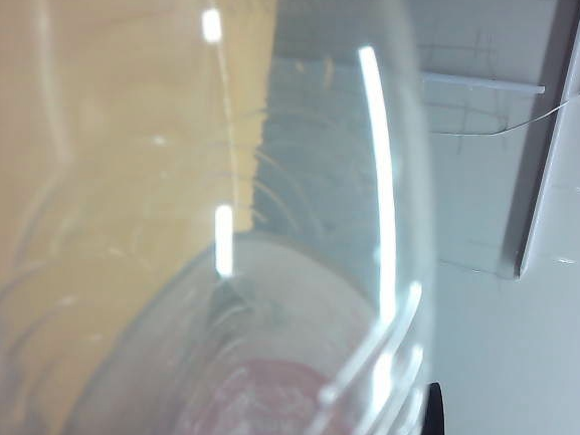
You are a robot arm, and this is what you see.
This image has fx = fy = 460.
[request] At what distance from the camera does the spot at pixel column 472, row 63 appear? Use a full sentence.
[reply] From where the picture was taken, the spot at pixel column 472, row 63 is about 1.50 m away.
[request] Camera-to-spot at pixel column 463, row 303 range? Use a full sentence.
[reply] From the lens, the spot at pixel column 463, row 303 is about 1.66 m away.
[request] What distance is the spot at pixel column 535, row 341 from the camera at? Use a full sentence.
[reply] The estimated depth of the spot at pixel column 535, row 341 from the camera is 1.63 m.
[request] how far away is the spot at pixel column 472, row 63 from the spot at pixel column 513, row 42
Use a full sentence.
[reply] The distance from the spot at pixel column 513, row 42 to the spot at pixel column 472, row 63 is 0.13 m.
